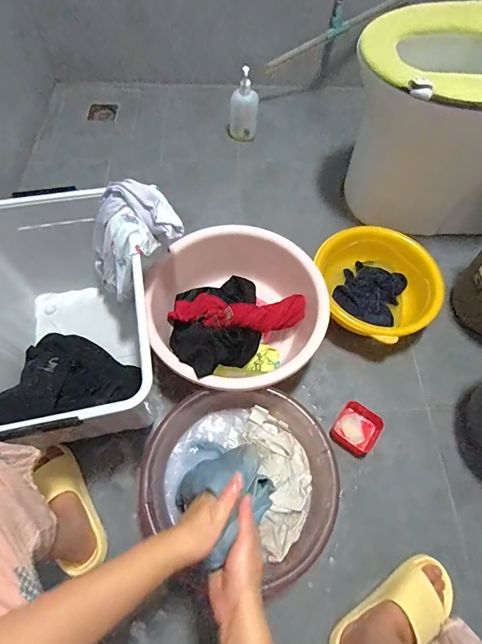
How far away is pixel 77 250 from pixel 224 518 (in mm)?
773

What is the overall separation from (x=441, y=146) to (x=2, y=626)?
1184 millimetres

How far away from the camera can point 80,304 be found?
913 millimetres

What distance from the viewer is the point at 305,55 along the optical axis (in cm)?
123.6

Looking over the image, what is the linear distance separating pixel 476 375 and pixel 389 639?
53.8 centimetres

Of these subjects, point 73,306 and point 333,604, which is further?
point 73,306

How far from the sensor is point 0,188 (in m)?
1.056

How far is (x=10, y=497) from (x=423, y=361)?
85.1cm

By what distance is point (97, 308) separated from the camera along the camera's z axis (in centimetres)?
92.5

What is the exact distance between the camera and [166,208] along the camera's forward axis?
0.716 metres

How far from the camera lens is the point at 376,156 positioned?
102.8cm

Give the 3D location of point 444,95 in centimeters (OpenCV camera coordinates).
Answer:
(37.3, -41.4, 69.0)

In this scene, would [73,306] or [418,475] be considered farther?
[73,306]

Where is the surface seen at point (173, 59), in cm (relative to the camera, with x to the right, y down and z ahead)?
(-23.4, -90.5, 130.2)

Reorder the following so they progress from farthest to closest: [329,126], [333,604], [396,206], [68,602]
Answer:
1. [329,126]
2. [396,206]
3. [333,604]
4. [68,602]

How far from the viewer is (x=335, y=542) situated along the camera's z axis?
0.722 m

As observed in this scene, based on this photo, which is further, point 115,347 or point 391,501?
point 115,347

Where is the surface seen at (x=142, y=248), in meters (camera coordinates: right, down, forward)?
(-0.178, -0.132, 0.678)

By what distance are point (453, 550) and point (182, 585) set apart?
1.646 ft

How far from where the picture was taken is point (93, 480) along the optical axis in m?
0.756

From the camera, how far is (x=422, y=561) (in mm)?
689

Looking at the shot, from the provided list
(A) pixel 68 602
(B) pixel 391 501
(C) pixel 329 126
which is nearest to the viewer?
(A) pixel 68 602

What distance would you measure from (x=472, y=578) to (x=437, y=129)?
3.198 ft
